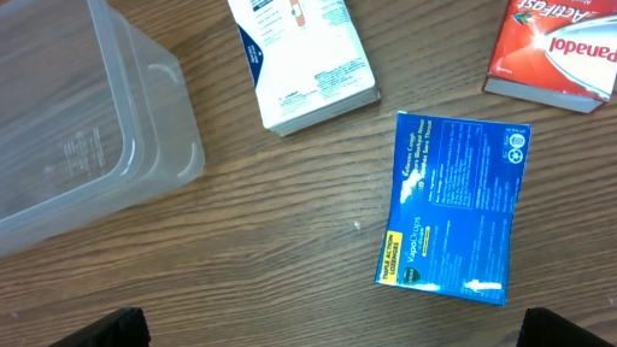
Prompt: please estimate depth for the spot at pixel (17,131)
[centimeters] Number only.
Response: 37.4

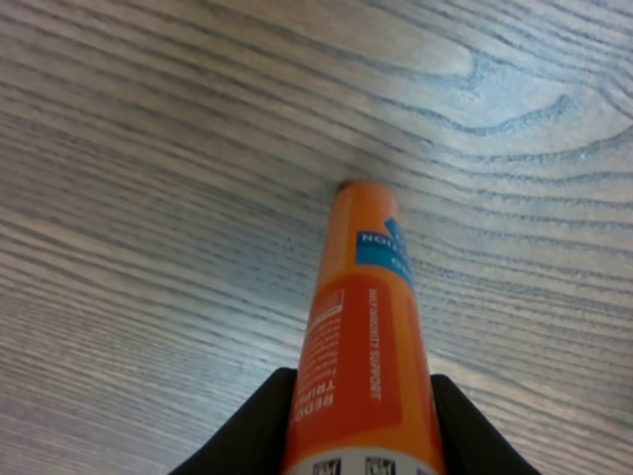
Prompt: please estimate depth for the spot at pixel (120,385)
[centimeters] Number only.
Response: 21.6

